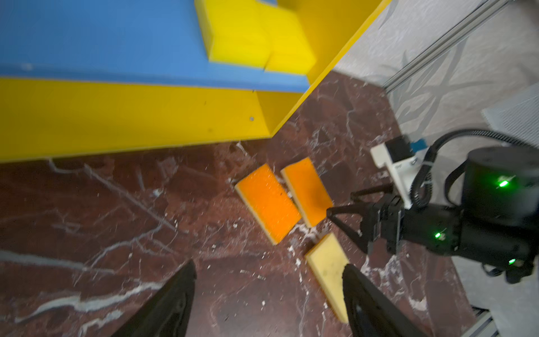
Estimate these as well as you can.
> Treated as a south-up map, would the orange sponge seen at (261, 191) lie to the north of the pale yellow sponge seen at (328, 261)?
No
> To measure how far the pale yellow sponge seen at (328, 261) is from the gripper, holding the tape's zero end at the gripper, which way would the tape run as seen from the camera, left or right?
Right
